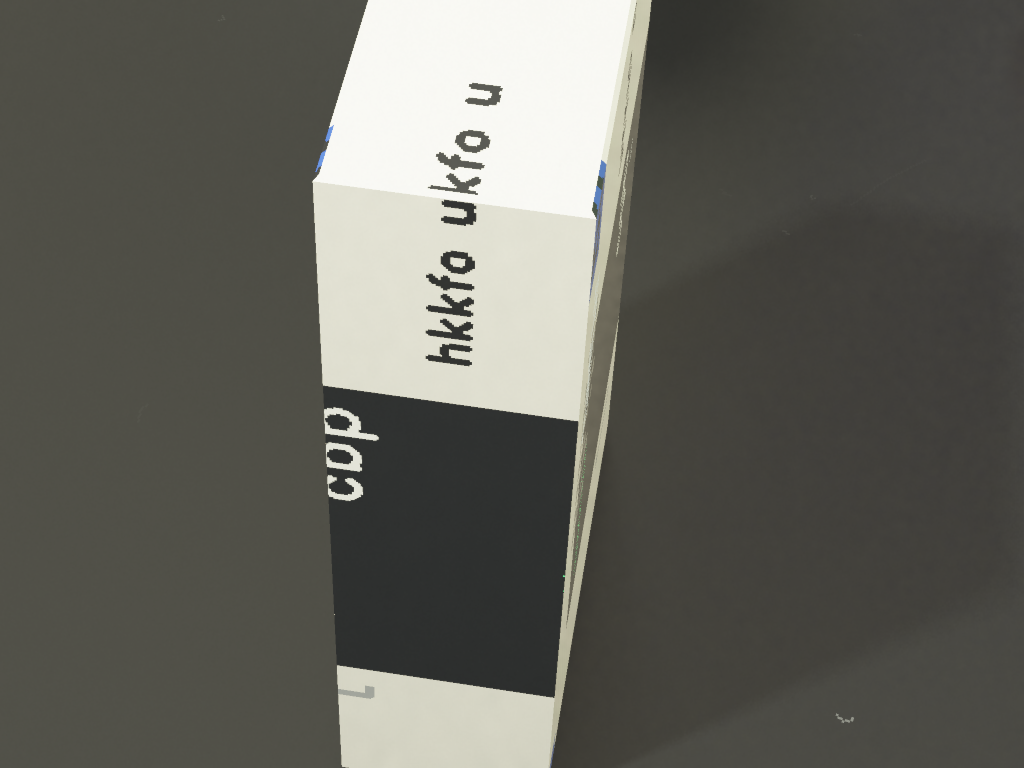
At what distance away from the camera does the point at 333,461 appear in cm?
35.9

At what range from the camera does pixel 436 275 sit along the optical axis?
32.2 centimetres

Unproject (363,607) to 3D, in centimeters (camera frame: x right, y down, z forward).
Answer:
(-2.6, 3.9, 38.9)

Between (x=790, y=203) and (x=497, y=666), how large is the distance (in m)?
0.18

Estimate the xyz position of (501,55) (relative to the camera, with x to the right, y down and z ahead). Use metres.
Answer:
(-0.002, -0.049, 0.329)

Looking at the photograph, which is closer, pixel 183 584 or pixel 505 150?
pixel 505 150

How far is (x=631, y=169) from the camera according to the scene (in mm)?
418

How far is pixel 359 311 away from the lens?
330mm

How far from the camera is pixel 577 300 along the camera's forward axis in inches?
12.65

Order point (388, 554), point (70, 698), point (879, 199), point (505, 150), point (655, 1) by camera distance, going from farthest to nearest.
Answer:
1. point (655, 1)
2. point (879, 199)
3. point (70, 698)
4. point (388, 554)
5. point (505, 150)

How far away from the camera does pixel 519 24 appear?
333 mm

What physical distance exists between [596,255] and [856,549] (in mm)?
168

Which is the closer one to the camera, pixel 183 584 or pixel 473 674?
pixel 473 674

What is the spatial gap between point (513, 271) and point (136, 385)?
0.642 feet

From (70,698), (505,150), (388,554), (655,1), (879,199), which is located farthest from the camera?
(655,1)

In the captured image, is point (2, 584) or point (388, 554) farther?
point (2, 584)

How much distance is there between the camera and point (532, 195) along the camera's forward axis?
310 millimetres

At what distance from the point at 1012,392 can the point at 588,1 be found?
0.20 meters

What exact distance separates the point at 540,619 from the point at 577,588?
6.0cm

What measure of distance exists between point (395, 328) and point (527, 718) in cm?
10.6

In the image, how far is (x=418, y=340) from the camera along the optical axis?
0.33 metres

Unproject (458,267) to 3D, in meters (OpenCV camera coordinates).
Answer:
(-0.008, -0.017, 0.320)

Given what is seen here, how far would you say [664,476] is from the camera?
48.3 cm
